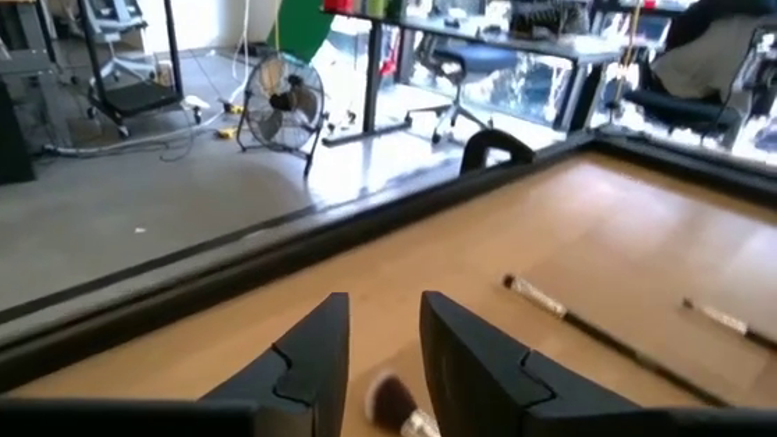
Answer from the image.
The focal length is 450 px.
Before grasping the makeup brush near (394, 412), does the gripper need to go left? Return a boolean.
false
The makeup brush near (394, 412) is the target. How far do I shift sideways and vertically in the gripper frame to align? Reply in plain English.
To line the gripper up with the makeup brush near (394, 412) in its own frame, it should move 0.7 inches to the right and 4.1 inches down.
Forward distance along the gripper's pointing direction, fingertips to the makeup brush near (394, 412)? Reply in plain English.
Along where the gripper points, the separation between its tips and the makeup brush near (394, 412) is 3.3 inches.
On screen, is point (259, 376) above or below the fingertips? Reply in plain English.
Point (259, 376) appears below the fingertips in the image.
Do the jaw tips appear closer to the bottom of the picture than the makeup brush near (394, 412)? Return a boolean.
False.
